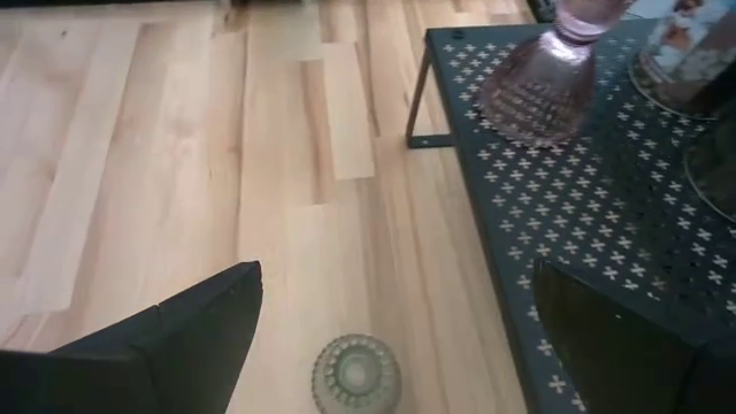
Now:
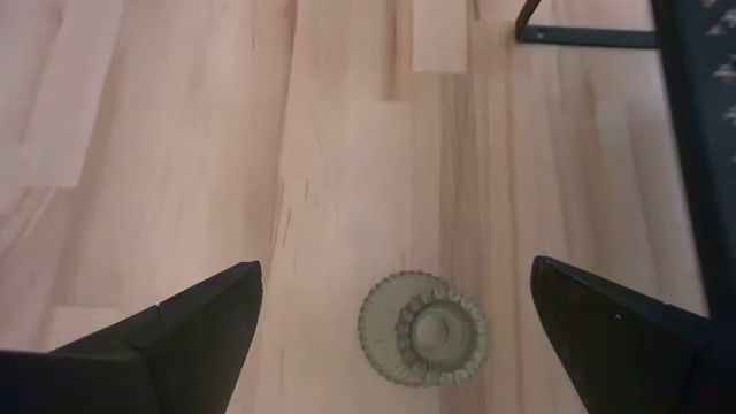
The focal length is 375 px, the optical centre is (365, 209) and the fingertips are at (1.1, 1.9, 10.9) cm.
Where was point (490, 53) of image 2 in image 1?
[390, 159]
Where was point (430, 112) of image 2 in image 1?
[350, 208]
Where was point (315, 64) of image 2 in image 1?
[260, 185]
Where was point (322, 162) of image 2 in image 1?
[271, 259]
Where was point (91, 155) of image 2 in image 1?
[80, 280]
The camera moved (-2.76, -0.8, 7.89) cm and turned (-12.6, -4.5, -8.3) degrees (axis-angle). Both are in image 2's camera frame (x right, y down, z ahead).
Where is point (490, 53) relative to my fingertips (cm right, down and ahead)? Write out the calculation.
In image 1: (390, 159)
Lens distortion: small
With the camera's turn undone = (390, 159) rotated by (12.6, 4.5, 8.3) degrees = (436, 77)
Shift in x = 436 − 490 = -54 px
Pixels from centre = 436 − 365 = 71 px
Depth = (focal length × move right − pixels from centre × move ahead) / shift = (375 × (-2.76) − 71 × 7.89) / (-54) = (-1035 − 560.19) / (-54) = -1595.19 / (-54) = 29.5 cm
Right of the camera ≈ 10.0 cm
Down from the camera ≈ -12.4 cm
From the fingertips = (right, down, depth) − fingertips = (10.0, -12.4, 29.5) − (1.1, 1.9, 10.9) = (8.9, -14.3, 18.6) cm
If I closed now, would that point be between the fingertips? no
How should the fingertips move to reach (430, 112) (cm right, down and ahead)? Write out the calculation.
In image 1: (350, 208)
Lens distortion: small
With the camera's turn undone = (350, 208) rotated by (12.6, 4.5, 8.3) degrees = (386, 124)
Shift in x = 386 − 430 = -44 px
Pixels from centre = 386 − 365 = 21 px
Depth = (focal length × move right − pixels from centre × move ahead) / shift = (375 × (-2.76) − 21 × 7.89) / (-44) = (-1035 − 165.69) / (-44) = -1200.69 / (-44) = 27.3 cm
Right of the camera = (x − centre x) × depth / focal length = (430 − 365) × 27.3 / 375 = 4.7 cm
Down from the camera = (y − centre y) × depth / focal length = (112 − 209) × 27.3 / 375 = -7.1 cm
From the fingertips = (right, down, depth) − fingertips = (4.7, -7.1, 27.3) − (1.1, 1.9, 10.9) = (3.6, -9.0, 16.4) cm
If I closed now, would that point be between the fingertips? no
